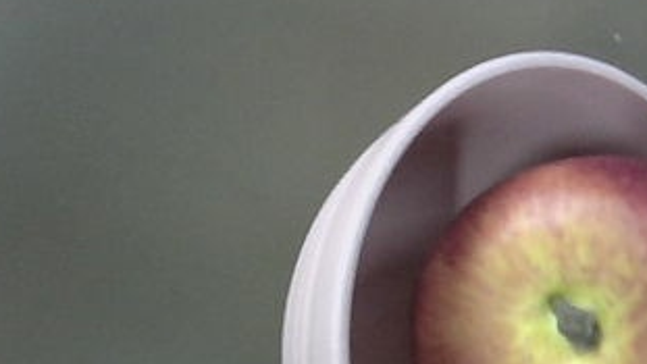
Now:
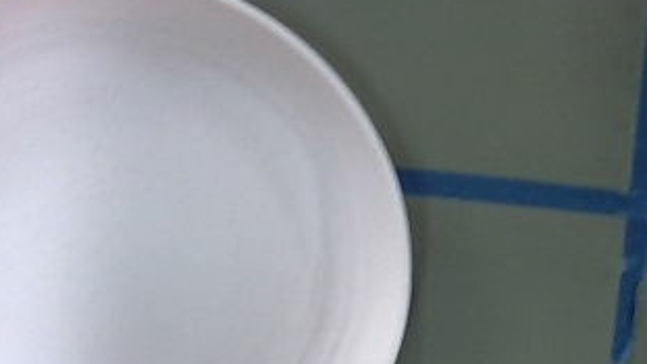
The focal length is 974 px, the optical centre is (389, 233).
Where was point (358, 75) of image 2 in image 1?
out of view
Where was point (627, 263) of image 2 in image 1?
out of view
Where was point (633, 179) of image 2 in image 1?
out of view
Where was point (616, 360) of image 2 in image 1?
out of view
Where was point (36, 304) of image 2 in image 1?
out of view
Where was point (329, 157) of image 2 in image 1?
out of view
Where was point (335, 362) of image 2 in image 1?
out of view
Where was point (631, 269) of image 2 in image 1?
out of view
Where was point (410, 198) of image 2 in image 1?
out of view
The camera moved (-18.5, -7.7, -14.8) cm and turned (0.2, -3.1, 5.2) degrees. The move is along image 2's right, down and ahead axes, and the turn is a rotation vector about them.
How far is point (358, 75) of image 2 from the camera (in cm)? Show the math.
Match in image 1: out of view, so can't triangulate
Estimated depth ≈ 35.1 cm
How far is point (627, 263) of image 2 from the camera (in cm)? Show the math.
Match in image 1: out of view, so can't triangulate
Estimated depth ≈ 37.0 cm
